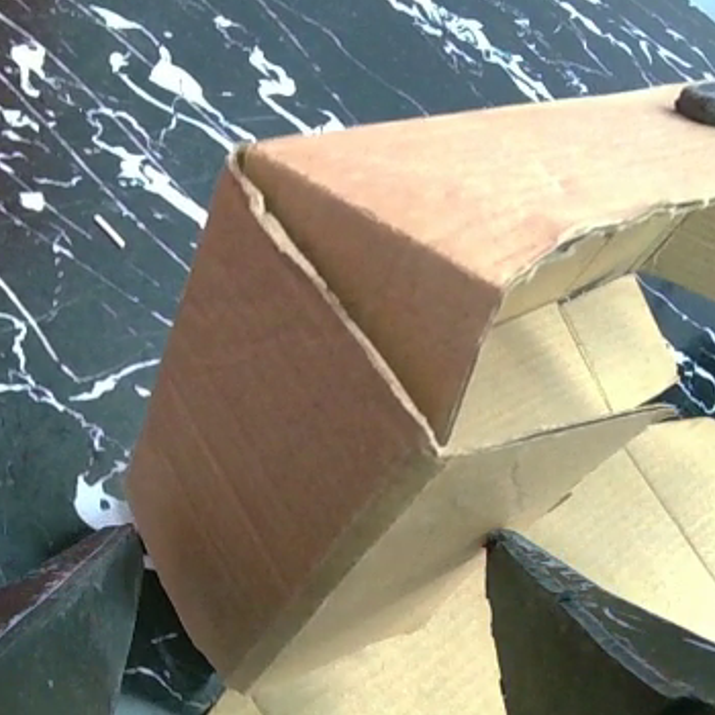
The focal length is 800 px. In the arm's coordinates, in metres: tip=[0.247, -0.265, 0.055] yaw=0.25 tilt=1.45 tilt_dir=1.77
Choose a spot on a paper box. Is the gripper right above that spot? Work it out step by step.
Paper box: pixel (417, 354)
Going straight down, the gripper lands at: (221, 627)
Error right in the picture ≈ -0.014 m, ignoring height (the point only appears right of the landing spot because of the viewpoint)
Error up in the picture ≈ -0.004 m
Picture right, in the arm's axes = (cos(yaw), sin(yaw)) = (cos(0.25), sin(0.25)) = (0.969, 0.247)
Picture up, in the arm's axes = (-sin(yaw), cos(yaw)) = (-0.247, 0.969)
Move = error right × picture right + error up × picture up = -0.014 × (0.969, 0.247) + (-0.004) × (-0.247, 0.969) = (-0.013, -0.007) m
New position = tip + move = (0.247, -0.265) + (-0.013, -0.007) = (0.234, -0.272) m
Length of the move = √((-0.013)² + (-0.007)²) = 0.015 m
Lined up (within 0.02 m)? 0.015 < 0.02, so yes
